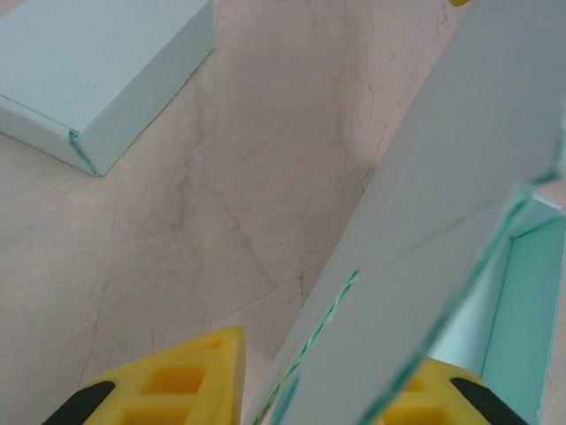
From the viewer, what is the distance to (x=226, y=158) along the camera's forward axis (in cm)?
24.1

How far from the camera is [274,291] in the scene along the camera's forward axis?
202 mm

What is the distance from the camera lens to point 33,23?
22.4 cm

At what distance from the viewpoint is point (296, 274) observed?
0.683 feet

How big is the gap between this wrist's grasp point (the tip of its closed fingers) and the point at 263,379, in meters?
0.101

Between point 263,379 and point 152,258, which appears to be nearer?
point 263,379

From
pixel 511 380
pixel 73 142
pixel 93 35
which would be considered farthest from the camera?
pixel 93 35

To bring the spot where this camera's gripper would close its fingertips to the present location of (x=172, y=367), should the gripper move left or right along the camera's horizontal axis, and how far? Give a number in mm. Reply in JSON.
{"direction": "left", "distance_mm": 22}

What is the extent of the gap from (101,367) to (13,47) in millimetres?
199

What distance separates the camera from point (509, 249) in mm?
221

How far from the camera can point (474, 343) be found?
0.644 ft

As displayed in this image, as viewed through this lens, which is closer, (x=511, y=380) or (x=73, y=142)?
(x=511, y=380)

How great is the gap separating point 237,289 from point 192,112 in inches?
5.41

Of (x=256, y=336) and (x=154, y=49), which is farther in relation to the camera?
(x=154, y=49)

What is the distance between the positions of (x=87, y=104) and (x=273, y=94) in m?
0.133

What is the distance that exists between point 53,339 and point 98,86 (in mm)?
145

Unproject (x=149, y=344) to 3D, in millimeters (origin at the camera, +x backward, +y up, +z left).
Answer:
(-182, -69, 68)

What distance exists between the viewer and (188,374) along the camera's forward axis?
0.071 metres

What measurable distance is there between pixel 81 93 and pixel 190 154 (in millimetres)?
73

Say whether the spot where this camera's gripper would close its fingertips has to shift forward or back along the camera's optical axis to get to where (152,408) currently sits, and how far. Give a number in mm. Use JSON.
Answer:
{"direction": "back", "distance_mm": 35}

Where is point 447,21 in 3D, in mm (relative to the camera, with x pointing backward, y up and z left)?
(-342, 191, -169)

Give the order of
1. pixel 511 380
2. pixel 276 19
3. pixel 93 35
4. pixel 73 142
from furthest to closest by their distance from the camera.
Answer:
pixel 276 19, pixel 93 35, pixel 73 142, pixel 511 380

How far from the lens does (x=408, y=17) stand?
339 millimetres

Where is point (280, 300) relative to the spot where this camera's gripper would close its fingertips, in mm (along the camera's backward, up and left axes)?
(-107, -15, -1)

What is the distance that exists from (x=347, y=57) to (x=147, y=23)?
164mm

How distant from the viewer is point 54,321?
183 mm

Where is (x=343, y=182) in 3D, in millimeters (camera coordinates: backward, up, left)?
(-241, 21, -45)
